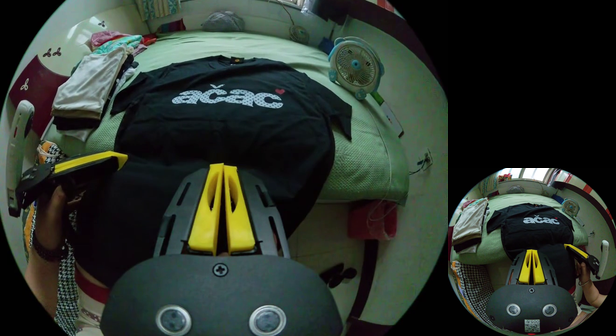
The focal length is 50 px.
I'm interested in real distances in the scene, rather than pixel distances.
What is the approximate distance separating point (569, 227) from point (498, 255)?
1.797ft

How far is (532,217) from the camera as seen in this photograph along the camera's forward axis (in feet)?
0.887

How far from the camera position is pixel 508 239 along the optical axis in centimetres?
20.1

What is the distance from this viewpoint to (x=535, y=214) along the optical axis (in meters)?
0.282

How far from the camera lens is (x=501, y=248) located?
7.82 inches

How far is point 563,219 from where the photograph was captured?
13.08 inches

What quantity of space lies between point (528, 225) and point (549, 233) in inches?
4.82

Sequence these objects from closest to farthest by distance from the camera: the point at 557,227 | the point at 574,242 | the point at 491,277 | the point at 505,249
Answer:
the point at 505,249, the point at 557,227, the point at 574,242, the point at 491,277

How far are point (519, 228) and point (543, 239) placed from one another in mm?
125

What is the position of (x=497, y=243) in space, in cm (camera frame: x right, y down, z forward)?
(-17.0, -4.5, 19.3)

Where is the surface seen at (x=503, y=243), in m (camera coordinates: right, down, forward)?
(-0.132, -0.043, 0.195)

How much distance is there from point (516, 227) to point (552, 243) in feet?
0.693

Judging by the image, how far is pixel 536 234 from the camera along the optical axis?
0.230 m

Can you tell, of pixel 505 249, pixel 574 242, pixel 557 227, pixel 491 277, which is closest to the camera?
pixel 505 249

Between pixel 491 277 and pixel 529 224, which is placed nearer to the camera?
pixel 529 224

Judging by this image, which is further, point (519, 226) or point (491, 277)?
point (491, 277)

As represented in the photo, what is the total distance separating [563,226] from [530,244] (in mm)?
303

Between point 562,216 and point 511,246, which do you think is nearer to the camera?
point 511,246

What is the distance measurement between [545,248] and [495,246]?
240 millimetres

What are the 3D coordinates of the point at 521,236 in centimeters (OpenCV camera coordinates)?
(-5.5, -7.9, 21.5)

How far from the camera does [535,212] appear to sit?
0.922ft

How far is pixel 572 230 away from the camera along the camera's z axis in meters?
0.328

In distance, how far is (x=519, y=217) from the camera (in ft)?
0.802
